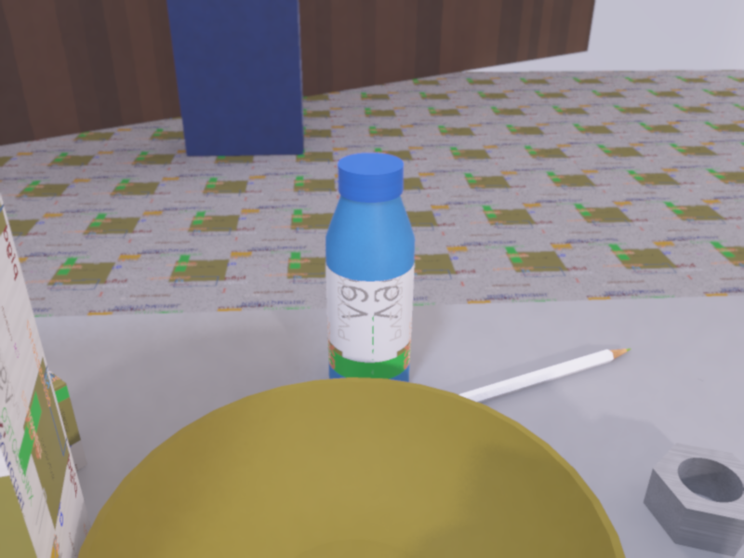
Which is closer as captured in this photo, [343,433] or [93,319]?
[343,433]

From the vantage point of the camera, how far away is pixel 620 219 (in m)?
2.448

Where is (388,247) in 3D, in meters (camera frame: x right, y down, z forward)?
(0.007, -0.014, 0.310)

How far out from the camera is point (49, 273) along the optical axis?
6.756 ft

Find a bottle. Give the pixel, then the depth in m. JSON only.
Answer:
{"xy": [369, 272], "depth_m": 0.312}

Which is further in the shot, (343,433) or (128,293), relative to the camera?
(128,293)

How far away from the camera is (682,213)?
2505 millimetres

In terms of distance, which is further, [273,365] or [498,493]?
[273,365]

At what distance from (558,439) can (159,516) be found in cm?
18.6

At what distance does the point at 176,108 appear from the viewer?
353.2 cm

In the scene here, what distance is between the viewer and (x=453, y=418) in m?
0.283

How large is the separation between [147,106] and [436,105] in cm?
154.3

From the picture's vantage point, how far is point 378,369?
33.9 centimetres

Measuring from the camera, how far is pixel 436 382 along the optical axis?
367 mm

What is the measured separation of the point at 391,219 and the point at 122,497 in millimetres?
158

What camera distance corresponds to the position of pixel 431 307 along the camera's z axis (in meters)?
0.435

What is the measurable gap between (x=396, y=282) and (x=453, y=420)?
7.1 cm

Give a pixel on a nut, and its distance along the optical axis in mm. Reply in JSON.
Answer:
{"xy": [695, 511], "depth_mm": 265}

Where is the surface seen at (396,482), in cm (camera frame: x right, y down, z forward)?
(1.0, 8.5, 28.4)
